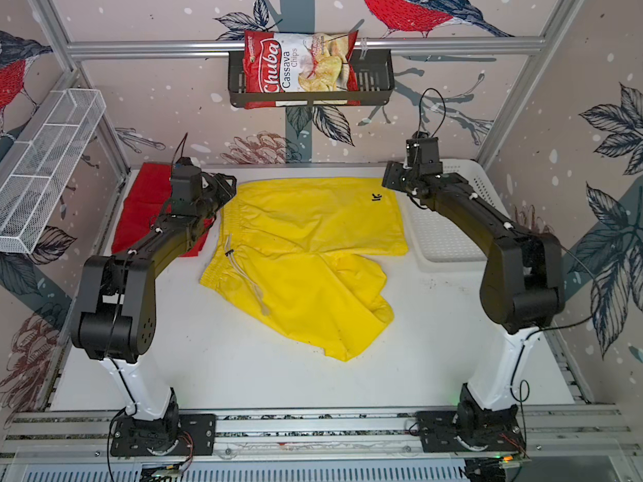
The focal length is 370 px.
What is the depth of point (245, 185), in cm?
113.5
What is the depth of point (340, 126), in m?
1.201
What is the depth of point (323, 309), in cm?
90.8
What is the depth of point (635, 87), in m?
0.727
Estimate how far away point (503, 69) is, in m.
1.039
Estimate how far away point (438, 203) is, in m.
0.701
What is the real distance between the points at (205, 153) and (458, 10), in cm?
83.0
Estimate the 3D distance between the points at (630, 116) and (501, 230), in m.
0.434
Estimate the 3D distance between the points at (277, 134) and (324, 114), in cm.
16.6
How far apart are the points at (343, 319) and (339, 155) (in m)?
0.587
